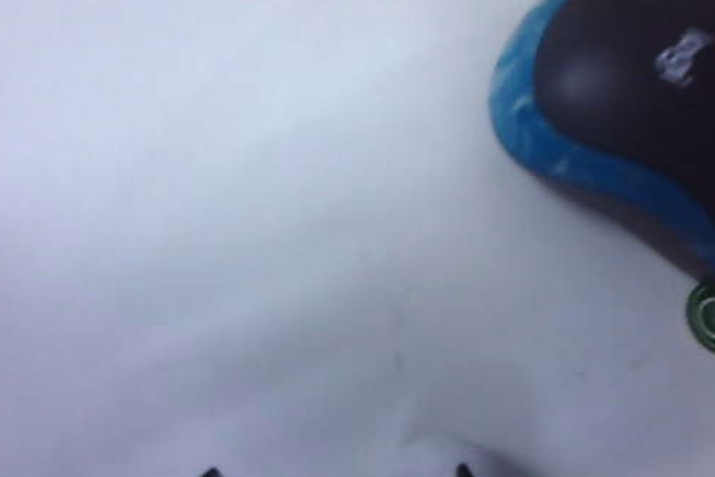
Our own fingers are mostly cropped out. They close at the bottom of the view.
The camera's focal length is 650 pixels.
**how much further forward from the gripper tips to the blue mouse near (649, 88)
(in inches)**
2.3in.

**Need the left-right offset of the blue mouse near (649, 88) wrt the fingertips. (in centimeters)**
Right 5.4cm.

